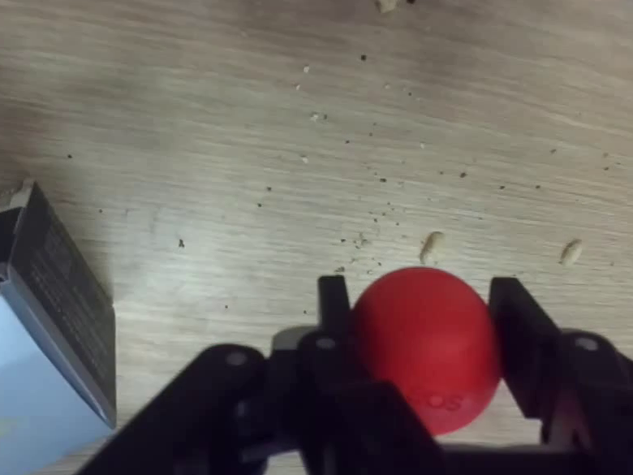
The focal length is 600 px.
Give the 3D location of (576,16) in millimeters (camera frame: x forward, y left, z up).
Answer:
(279, -121, 103)

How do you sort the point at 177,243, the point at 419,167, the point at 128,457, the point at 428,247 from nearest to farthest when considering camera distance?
the point at 128,457
the point at 177,243
the point at 419,167
the point at 428,247

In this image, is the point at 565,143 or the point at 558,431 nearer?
the point at 558,431

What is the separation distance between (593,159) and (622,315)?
118 mm

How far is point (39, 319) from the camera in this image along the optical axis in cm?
17.8

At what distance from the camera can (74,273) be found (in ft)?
0.755

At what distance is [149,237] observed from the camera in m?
0.262

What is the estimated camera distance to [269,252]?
0.283 meters

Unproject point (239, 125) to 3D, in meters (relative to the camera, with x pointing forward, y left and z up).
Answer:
(0.253, 0.033, 0.048)

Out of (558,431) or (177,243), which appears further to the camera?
(177,243)

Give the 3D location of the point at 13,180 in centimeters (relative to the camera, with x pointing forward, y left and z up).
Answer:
(23.5, 12.0, 2.2)

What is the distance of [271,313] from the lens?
29.7cm

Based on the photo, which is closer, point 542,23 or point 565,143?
point 542,23

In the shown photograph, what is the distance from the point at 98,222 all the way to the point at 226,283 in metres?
0.065

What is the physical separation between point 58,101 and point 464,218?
19.8cm

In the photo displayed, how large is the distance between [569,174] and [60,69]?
0.250 m

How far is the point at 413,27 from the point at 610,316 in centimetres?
23.1

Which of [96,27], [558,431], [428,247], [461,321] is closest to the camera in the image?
[558,431]

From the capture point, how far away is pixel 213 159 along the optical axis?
256 millimetres

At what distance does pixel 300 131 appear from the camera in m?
0.263

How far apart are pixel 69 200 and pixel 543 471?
0.212 metres

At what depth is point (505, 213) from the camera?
1.036 ft

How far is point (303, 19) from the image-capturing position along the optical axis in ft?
0.797
